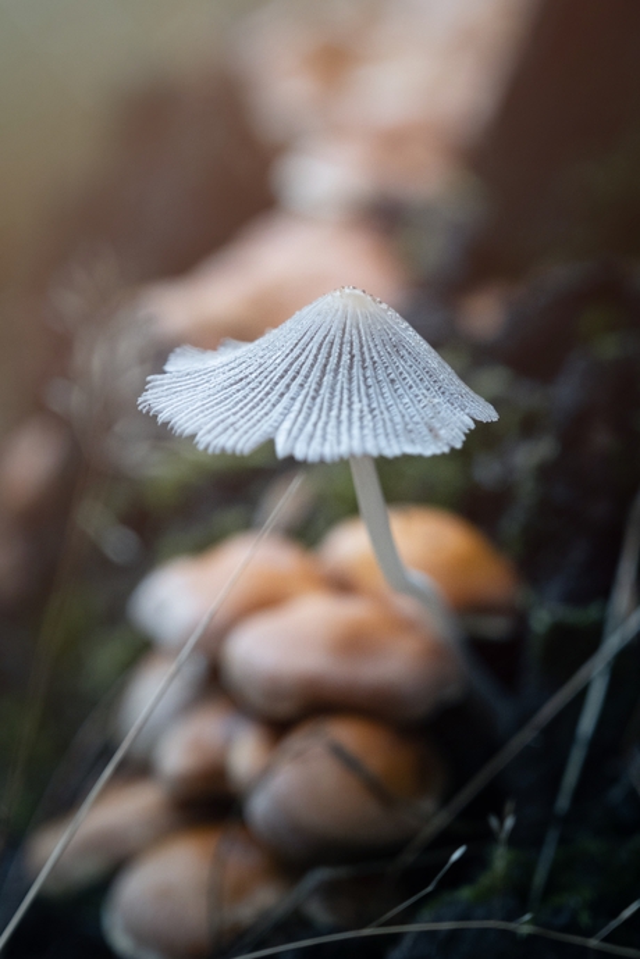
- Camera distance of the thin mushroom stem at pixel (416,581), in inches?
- approx. 3.1 in
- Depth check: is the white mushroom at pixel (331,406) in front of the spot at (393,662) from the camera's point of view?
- yes
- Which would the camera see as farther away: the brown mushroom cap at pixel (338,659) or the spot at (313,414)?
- the brown mushroom cap at pixel (338,659)
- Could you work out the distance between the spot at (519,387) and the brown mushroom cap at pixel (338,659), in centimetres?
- approx. 4.0 cm
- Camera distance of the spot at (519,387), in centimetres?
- approx. 10.3 cm
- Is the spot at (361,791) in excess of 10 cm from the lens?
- no
